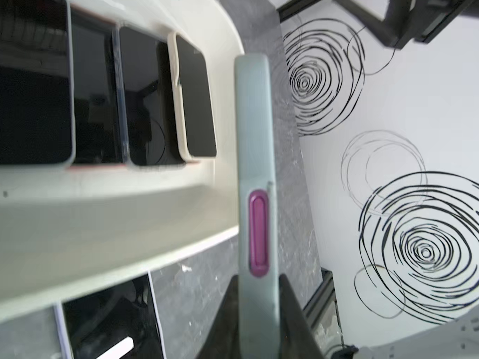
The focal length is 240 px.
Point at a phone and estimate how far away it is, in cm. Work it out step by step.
Pixel: (196, 133)
Endpoints: (185, 39), (198, 158)
Apparent span = √((198 − 185)² + (158 − 39)²) = 120 px
True span ≈ 14.7 cm
Depth = focal length × true span ÷ apparent span = 240 × 14.7 ÷ 120 = 29.4 cm
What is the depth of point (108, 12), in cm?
26.0
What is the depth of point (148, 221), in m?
0.252
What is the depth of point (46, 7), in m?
0.196
